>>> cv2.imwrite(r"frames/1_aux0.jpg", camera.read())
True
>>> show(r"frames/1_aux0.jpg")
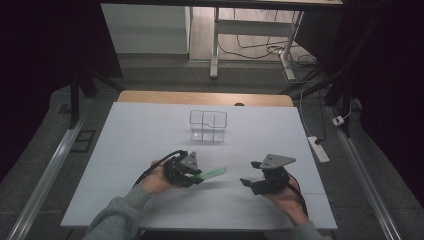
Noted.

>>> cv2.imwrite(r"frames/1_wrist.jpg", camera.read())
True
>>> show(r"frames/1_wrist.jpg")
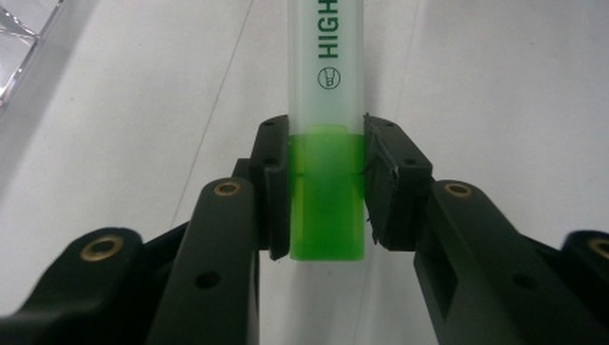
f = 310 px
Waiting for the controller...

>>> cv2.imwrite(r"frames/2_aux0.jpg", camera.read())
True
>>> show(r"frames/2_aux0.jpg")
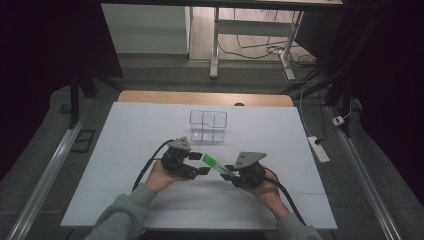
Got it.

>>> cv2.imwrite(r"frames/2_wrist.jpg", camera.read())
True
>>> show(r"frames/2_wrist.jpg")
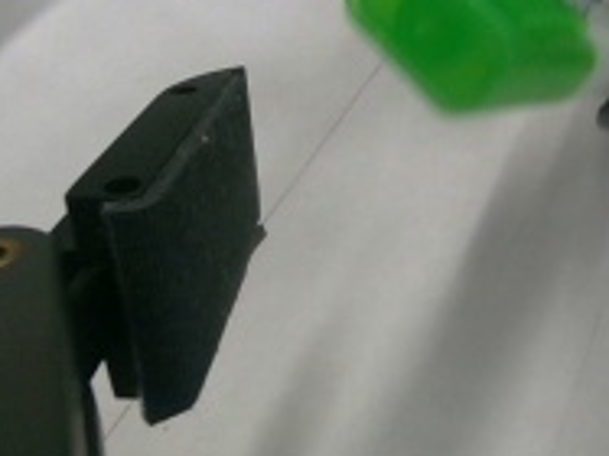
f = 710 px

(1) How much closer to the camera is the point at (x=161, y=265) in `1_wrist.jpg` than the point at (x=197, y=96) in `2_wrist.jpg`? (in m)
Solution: 0.030 m
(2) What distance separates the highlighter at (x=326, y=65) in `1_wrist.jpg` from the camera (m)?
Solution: 0.089 m
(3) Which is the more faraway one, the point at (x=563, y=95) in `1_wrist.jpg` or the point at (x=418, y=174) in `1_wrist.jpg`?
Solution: The point at (x=563, y=95) in `1_wrist.jpg`
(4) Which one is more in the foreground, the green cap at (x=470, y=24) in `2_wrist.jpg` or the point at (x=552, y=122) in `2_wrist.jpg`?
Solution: The green cap at (x=470, y=24) in `2_wrist.jpg`
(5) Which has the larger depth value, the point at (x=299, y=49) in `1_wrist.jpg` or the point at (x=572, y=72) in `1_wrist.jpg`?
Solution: The point at (x=572, y=72) in `1_wrist.jpg`
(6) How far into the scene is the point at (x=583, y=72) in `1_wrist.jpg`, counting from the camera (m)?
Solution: 0.161 m
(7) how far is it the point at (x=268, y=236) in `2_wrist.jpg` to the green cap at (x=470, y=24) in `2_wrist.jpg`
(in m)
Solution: 0.095 m
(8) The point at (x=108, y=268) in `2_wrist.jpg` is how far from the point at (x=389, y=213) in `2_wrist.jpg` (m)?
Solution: 0.123 m
